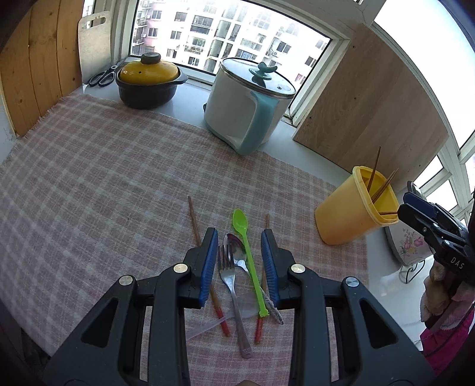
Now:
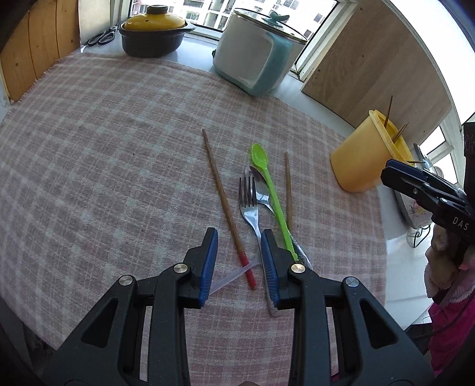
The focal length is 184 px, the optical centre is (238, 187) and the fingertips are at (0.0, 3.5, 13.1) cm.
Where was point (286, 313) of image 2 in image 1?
[257, 356]
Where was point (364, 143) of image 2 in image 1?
[346, 200]
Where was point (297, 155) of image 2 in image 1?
[279, 215]
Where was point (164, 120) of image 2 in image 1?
[155, 185]
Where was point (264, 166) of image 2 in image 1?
[243, 231]
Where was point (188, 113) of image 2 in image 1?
[176, 178]
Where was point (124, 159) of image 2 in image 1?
[120, 223]
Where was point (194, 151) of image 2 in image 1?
[181, 218]
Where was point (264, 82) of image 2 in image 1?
[250, 142]
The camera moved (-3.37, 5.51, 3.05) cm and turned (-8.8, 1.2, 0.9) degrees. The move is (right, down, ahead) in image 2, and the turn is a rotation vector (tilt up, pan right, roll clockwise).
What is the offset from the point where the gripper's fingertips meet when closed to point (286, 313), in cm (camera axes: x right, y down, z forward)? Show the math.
In image 1: (257, 356)
Lens distortion: too large to triangulate
Depth ≈ 18.5 cm
Right of the camera ≈ 6.1 cm
Down from the camera ≈ 15.9 cm
From the fingertips = (right, down, depth) - fingertips = (6.1, 15.9, 18.5) - (0.0, 3.5, 13.1) = (6.1, 12.4, 5.4) cm
If I closed now, would that point be between the fingertips? no
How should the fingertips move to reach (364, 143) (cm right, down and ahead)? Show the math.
In image 1: (346, 200)
Lens distortion: too large to triangulate
Depth ≈ 25.1 cm
Right of the camera ≈ 21.4 cm
Down from the camera ≈ -7.5 cm
From the fingertips = (right, down, depth) - fingertips = (21.4, -7.5, 25.1) - (0.0, 3.5, 13.1) = (21.4, -11.0, 12.0) cm
If I closed now, would that point be between the fingertips? no
